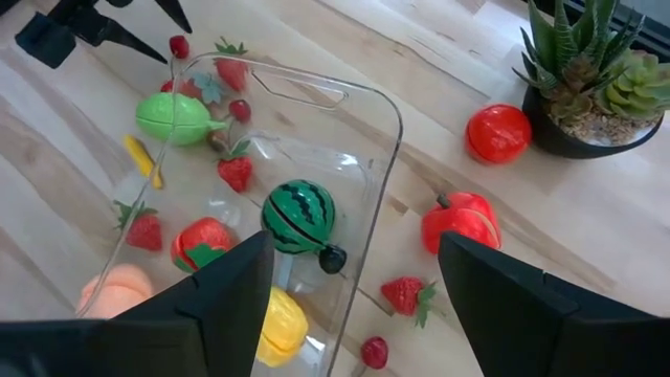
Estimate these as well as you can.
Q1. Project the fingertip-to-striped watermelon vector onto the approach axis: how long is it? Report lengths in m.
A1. 0.137

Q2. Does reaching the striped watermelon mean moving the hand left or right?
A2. left

